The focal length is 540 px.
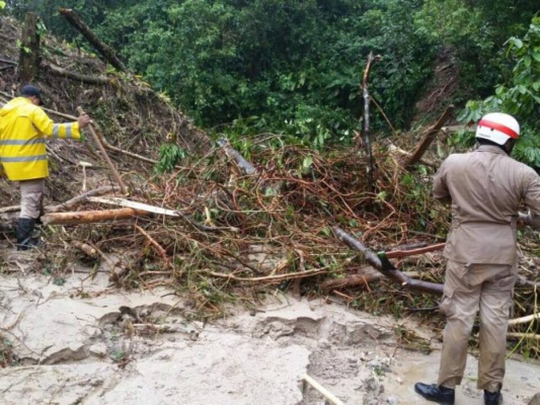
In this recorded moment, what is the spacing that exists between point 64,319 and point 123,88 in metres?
6.00

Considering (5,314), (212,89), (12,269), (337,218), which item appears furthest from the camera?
(212,89)

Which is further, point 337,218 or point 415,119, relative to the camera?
point 415,119

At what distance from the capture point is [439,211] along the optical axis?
17.7 ft

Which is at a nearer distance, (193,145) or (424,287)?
(424,287)

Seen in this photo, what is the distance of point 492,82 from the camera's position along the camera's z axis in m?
11.3

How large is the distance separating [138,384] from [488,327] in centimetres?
216

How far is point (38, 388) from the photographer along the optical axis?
3.18m

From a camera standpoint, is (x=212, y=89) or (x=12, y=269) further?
(x=212, y=89)

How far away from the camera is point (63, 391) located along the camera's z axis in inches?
125

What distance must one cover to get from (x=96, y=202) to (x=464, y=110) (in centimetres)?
369

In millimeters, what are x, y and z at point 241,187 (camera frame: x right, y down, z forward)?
(-284, -147, 5426)

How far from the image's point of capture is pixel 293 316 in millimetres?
4234

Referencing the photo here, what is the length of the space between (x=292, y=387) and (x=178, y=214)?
7.12 feet

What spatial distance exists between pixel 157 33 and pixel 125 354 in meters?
9.37

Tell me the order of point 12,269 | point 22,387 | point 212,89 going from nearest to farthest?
1. point 22,387
2. point 12,269
3. point 212,89

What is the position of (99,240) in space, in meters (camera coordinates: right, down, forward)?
(-1.56, 0.34, 4.96)

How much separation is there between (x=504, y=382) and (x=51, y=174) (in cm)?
527

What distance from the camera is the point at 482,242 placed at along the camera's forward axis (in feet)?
10.8

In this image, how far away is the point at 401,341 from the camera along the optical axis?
4.17 metres

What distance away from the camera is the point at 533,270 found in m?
4.68

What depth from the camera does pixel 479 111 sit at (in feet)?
16.3

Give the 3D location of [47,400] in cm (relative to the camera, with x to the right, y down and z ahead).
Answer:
(-127, 113, 310)
